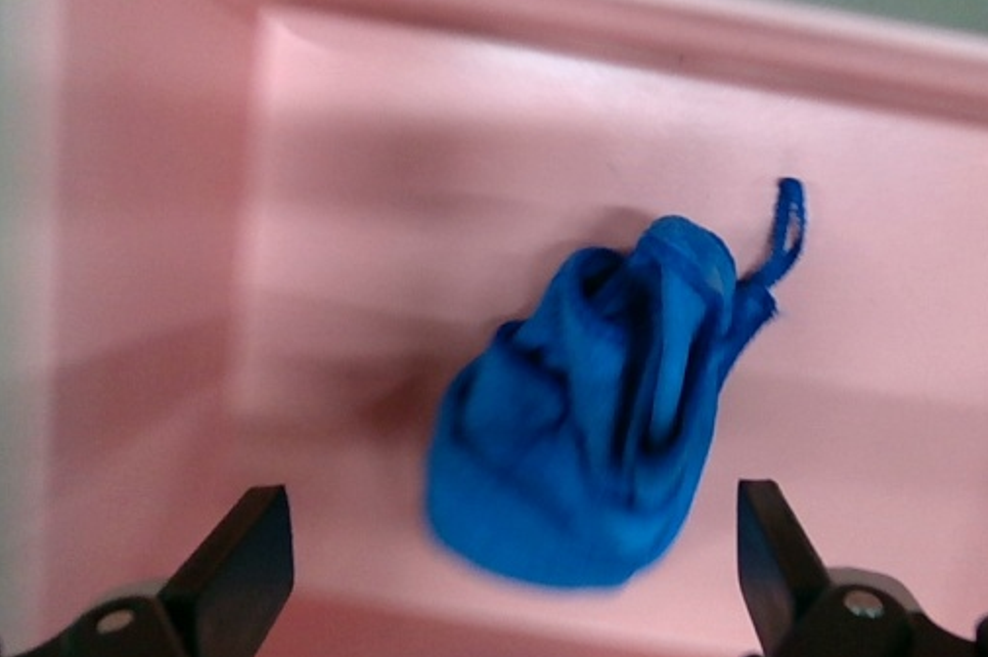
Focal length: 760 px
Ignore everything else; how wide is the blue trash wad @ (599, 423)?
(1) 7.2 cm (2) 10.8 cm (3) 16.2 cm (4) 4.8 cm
(1)
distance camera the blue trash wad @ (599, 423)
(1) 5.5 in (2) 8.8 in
(2)
